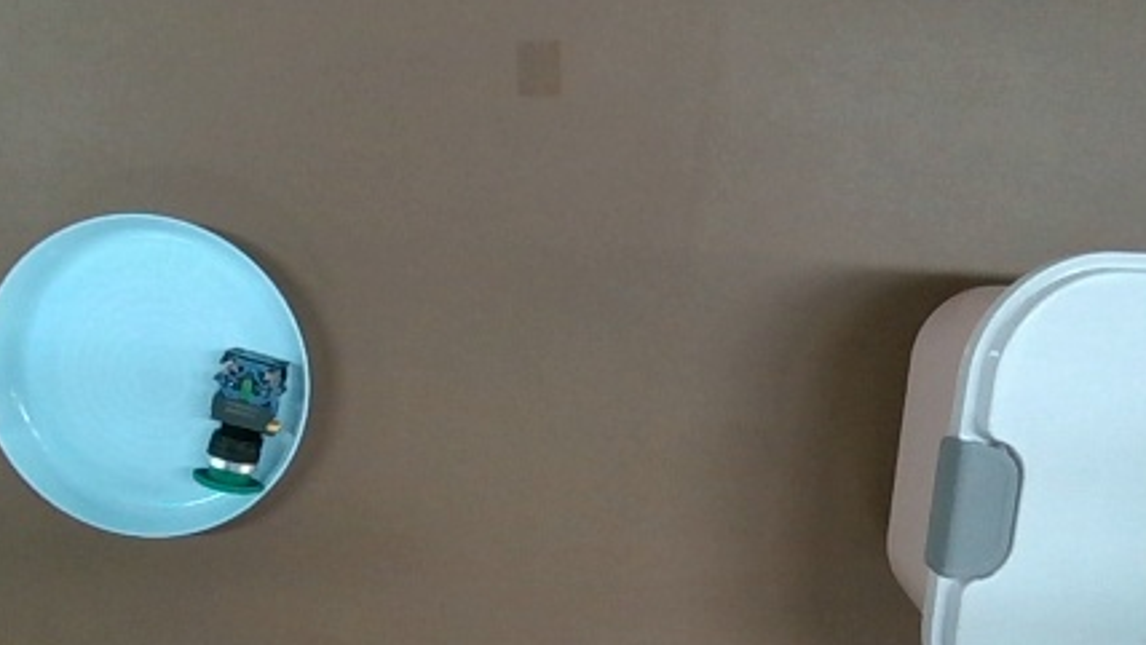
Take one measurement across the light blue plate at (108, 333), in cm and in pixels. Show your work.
Actual size ≈ 18.3 cm
Edge pixels: (144, 215), (144, 536)
Apparent size = 536 − 215 = 321 px
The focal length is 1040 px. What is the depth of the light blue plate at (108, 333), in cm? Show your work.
Depth = focal length × actual size / apparent size = 1040 × 18.3 / 321 = 59.3 cm
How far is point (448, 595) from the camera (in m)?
0.630
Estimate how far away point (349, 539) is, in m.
0.621
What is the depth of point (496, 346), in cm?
60.1
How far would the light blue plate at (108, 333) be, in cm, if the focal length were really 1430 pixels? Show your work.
Depth = focal length × actual size / apparent size = 1430 × 18.3 / 321 = 81.5 cm
